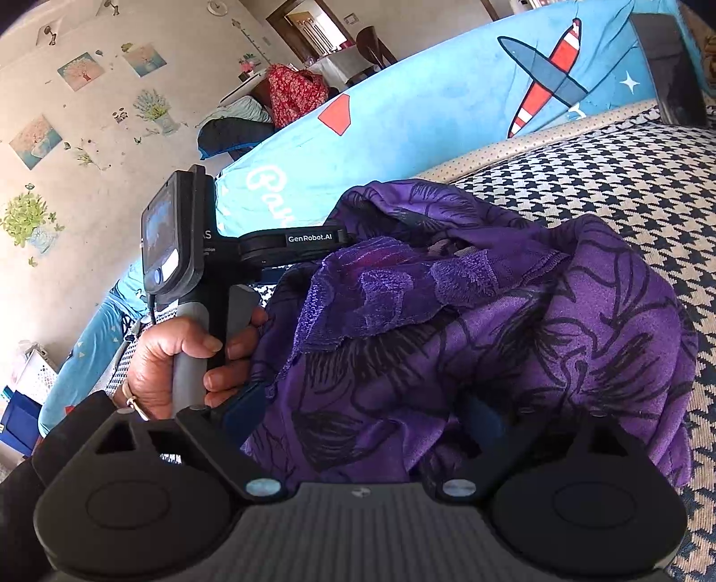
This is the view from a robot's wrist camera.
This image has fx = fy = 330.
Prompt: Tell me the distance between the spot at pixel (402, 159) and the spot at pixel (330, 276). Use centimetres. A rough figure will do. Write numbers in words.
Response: thirty-two centimetres

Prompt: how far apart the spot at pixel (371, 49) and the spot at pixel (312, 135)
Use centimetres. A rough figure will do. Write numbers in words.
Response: two hundred nineteen centimetres

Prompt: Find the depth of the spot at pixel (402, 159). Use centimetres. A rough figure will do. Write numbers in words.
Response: forty-four centimetres

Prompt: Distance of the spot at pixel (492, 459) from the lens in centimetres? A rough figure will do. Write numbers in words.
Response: six centimetres

